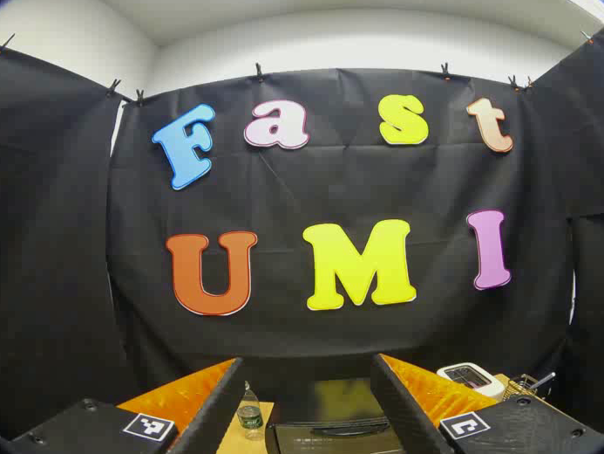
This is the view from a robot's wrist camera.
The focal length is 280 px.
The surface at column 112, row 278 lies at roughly 78.9 centimetres from the camera.
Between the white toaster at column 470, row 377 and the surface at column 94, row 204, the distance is 124.7 centimetres.
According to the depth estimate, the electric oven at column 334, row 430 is 35.0 centimetres from the camera.
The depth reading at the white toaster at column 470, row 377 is 48.3 centimetres.
